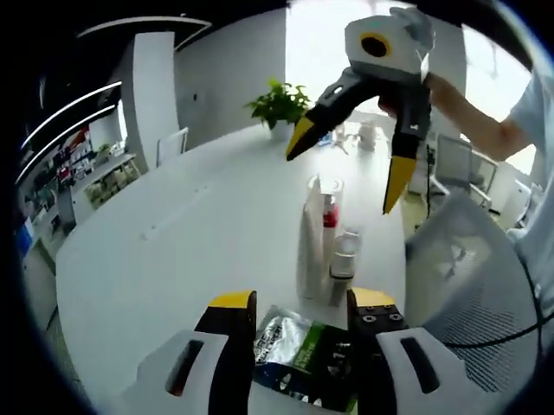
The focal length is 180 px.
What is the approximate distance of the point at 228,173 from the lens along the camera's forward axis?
63.7cm

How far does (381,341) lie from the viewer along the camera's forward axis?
52mm

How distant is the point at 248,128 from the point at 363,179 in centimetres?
125.4

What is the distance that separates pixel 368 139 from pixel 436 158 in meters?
0.703

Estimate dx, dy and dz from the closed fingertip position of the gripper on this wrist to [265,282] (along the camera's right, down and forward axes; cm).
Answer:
(-4.4, 6.2, 15.4)

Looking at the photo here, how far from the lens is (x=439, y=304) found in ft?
0.657

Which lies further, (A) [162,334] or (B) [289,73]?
(B) [289,73]

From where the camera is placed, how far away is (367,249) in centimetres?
32.7

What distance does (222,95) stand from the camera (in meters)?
2.159

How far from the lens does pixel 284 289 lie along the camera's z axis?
0.877ft

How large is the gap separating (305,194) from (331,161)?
0.292 metres

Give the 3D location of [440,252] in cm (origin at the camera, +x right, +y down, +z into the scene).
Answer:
(26.2, 7.1, 24.7)

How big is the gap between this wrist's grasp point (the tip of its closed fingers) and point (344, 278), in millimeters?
92

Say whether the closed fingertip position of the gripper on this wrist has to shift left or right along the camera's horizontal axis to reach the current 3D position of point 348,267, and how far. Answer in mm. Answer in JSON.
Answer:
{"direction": "right", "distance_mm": 59}

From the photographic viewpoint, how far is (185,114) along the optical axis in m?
2.373

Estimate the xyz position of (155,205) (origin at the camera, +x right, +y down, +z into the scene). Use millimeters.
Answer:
(-460, -24, 478)

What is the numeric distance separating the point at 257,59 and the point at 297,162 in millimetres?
2236

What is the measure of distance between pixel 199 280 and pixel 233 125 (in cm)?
267.8

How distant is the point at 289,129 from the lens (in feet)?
3.078

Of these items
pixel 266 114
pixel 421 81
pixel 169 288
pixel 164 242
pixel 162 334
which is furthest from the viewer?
pixel 266 114

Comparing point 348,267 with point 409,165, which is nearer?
point 409,165

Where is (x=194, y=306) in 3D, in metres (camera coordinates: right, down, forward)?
(-0.159, 0.150, 0.232)

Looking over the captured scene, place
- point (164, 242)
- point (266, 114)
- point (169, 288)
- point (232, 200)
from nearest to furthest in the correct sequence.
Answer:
point (169, 288)
point (164, 242)
point (232, 200)
point (266, 114)

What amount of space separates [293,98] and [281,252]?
2.909 feet

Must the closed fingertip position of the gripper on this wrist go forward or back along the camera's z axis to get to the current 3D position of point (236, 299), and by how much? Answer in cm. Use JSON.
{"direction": "back", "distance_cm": 3.2}

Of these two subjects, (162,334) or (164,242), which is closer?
(162,334)

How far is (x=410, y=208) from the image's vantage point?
1627 millimetres
